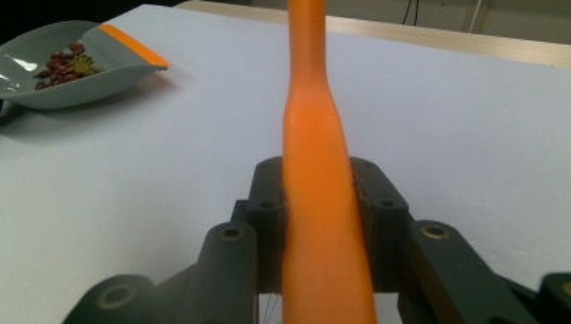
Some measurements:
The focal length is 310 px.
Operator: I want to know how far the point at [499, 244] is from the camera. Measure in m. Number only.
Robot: 0.167
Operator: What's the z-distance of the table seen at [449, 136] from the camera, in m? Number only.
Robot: 0.233
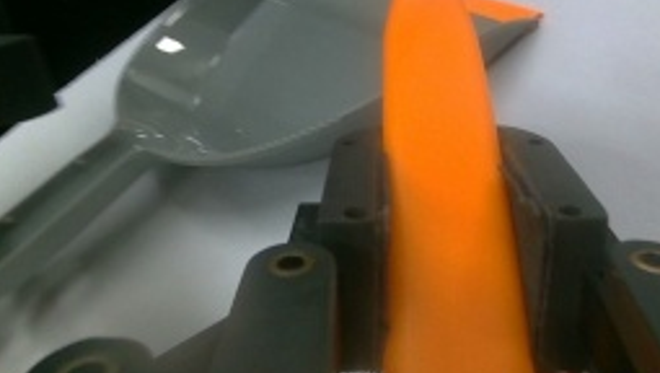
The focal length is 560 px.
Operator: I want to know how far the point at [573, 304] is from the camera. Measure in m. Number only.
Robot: 0.074
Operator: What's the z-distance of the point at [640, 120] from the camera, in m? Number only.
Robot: 0.170
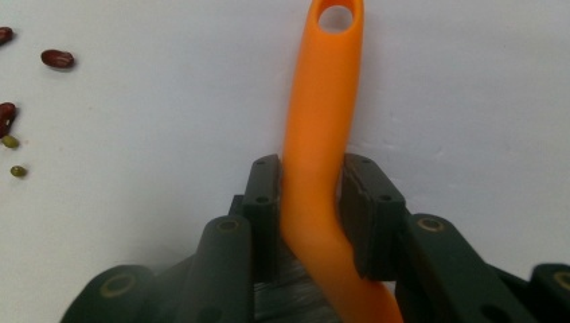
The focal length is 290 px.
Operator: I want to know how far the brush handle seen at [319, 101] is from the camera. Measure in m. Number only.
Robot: 0.087
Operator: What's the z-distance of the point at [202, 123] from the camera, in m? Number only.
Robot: 0.122
